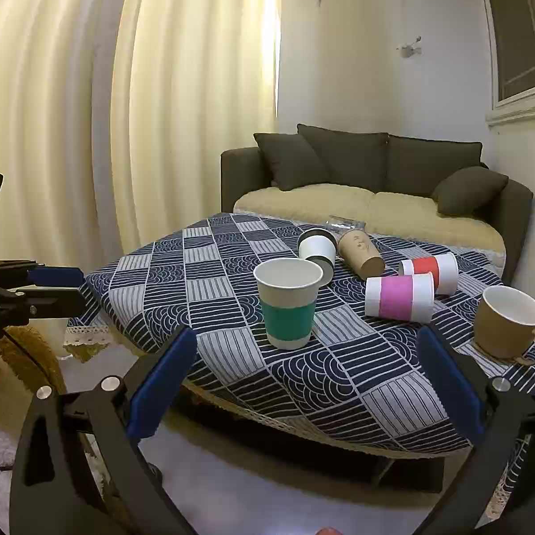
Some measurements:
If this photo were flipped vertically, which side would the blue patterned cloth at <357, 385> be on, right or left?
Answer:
Right
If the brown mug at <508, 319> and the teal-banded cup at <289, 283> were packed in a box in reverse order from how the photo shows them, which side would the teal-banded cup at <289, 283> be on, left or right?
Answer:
Right
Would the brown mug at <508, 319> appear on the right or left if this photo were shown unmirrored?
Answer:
Right
